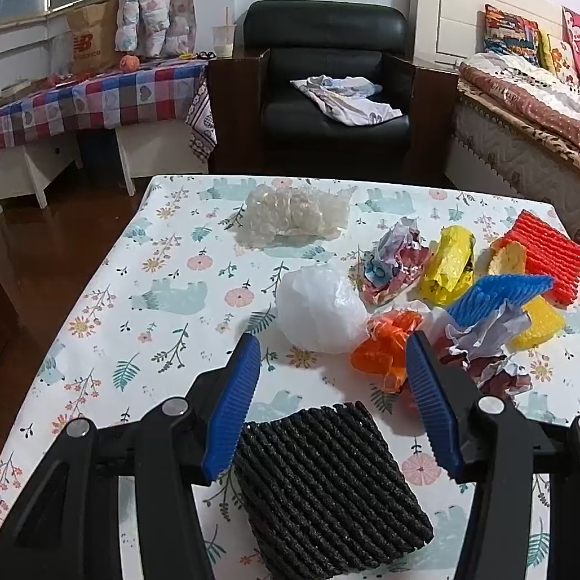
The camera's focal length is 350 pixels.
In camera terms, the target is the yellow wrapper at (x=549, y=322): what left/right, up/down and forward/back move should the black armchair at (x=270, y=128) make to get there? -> Right: 40.1 cm, down: 48.7 cm and back: 89.6 cm.
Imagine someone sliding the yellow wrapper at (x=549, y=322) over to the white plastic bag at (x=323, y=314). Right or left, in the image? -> Left.
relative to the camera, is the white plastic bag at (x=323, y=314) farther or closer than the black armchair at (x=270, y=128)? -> Closer.
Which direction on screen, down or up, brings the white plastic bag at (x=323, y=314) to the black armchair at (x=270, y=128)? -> Up.
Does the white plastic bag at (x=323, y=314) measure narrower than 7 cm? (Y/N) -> Y.
